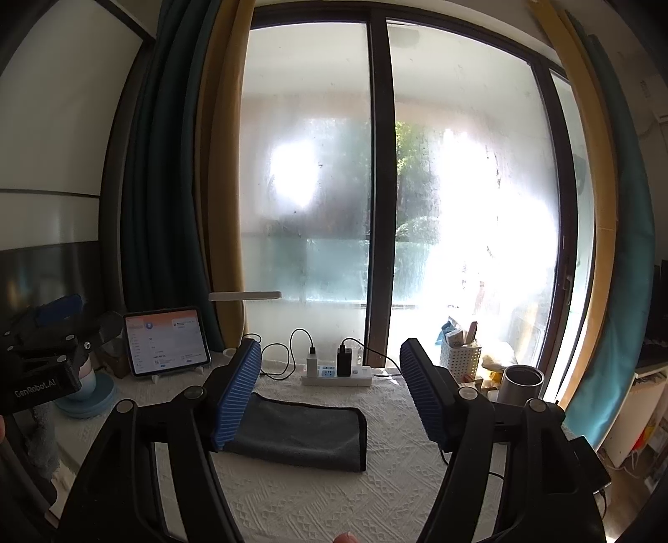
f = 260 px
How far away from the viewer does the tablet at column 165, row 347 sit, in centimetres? 58.9 cm
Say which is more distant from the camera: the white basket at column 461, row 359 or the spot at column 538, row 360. the spot at column 538, row 360
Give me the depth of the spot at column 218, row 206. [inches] 24.8 in
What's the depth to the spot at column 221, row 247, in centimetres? 65.6 cm
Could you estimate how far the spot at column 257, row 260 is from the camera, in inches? 32.9 in
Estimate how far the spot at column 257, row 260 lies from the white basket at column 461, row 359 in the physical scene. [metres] 0.691 m
